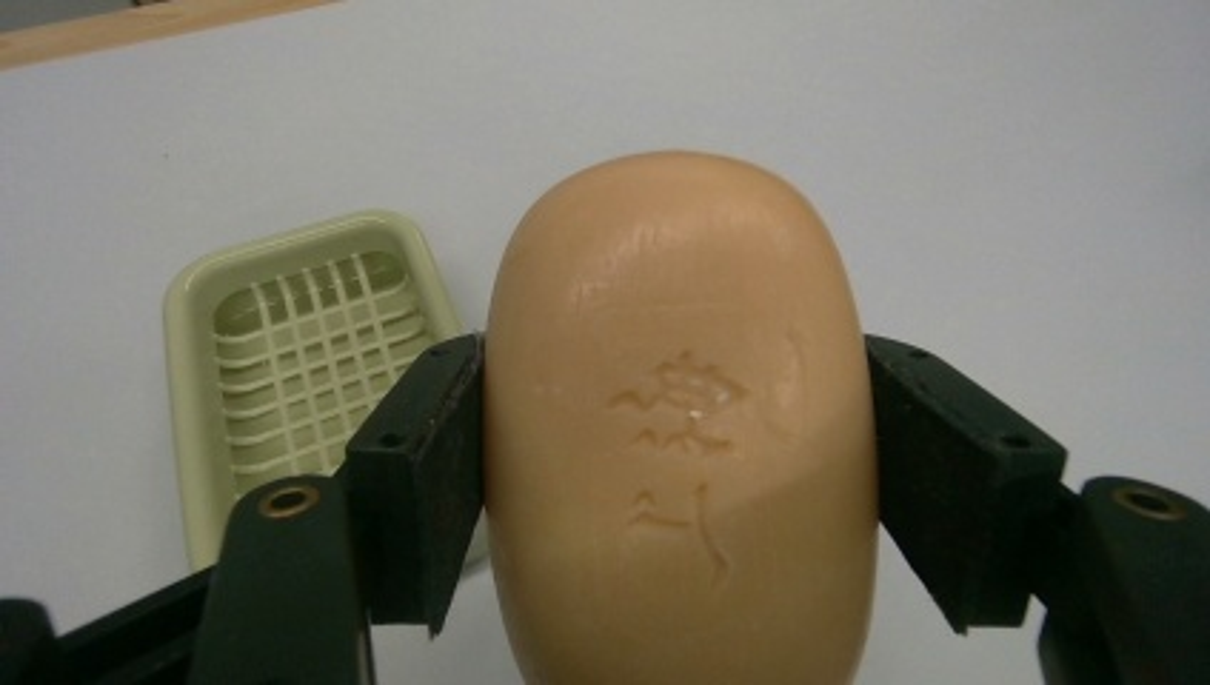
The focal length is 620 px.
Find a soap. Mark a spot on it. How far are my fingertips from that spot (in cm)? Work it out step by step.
Where the fingertips would meet: pixel (658, 384), depth ~ 11.4 cm
Soap: pixel (683, 478), depth ~ 7.4 cm
Forward = object depth - fingertip depth = 7.4 - 11.4 = -4.0 cm
Right of the fingertips ~ 0.0 cm
Down from the fingertips ~ 0.9 cm
Total distance = sqrt(forward**2 + right**2 + down**2) = sqrt((-4.0)**2 + 0.0**2 + 0.9**2) = 4.1 cm
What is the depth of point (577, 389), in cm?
7.8
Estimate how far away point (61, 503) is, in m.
0.19
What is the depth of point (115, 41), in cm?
32.1
